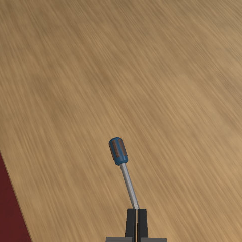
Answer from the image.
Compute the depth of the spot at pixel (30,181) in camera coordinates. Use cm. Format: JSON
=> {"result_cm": 30.6}
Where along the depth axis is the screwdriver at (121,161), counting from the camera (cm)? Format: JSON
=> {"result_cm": 30.5}
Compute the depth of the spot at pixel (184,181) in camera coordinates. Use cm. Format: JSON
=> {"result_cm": 32.0}
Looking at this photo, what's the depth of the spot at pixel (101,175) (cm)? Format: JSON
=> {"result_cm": 31.6}
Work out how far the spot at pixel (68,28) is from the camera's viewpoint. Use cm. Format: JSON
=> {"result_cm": 43.5}
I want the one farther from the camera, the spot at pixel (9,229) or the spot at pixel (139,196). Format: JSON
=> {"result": "spot at pixel (9,229)"}
